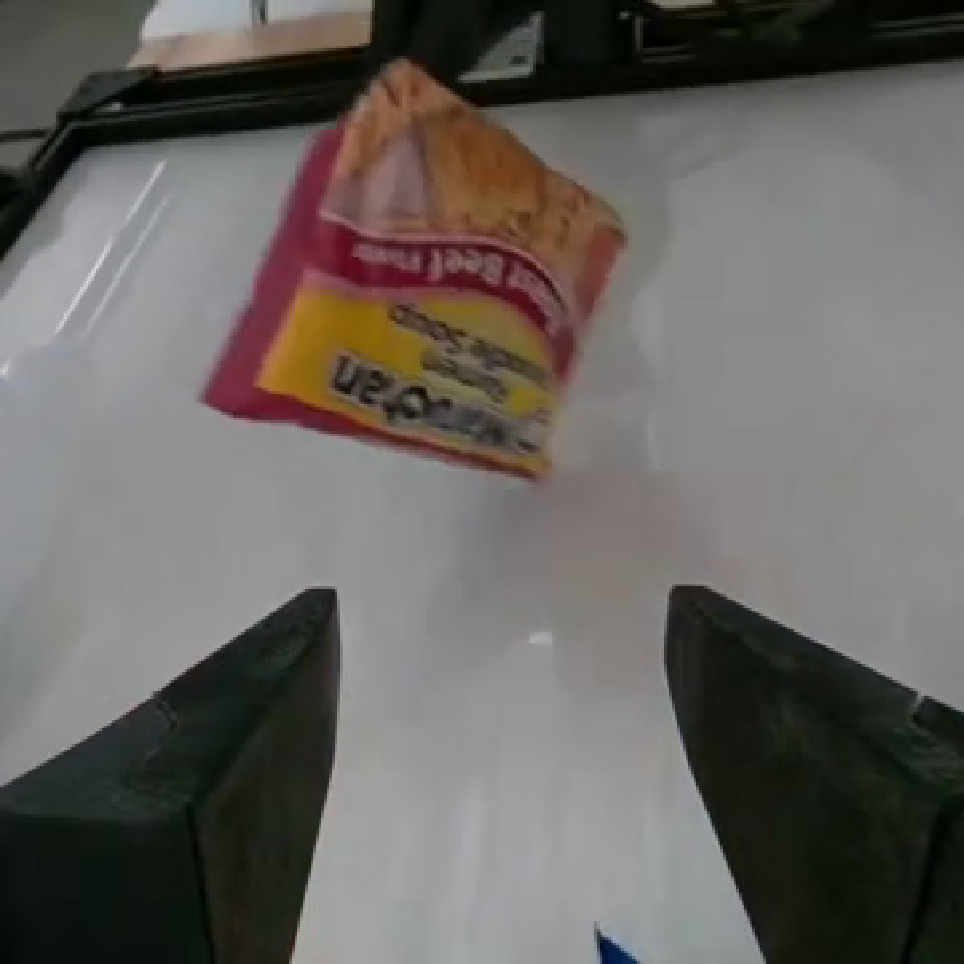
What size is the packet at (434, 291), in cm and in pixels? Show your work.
Actual size: about 10.5 cm
Endpoints: (372, 437), (503, 132)
Apparent size = sqrt((503 - 372)^2 + (437 - 132)^2) = 332 px
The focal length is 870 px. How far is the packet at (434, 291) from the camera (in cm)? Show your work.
Distance = focal length * actual size / apparent size = 870 * 10.5 / 332 = 27.5 cm
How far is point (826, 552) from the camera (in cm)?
30.8
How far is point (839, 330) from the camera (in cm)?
37.4
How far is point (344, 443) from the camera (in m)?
0.390
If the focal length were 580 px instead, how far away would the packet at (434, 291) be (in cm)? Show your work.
Distance = focal length * actual size / apparent size = 580 * 10.5 / 332 = 18.3 cm
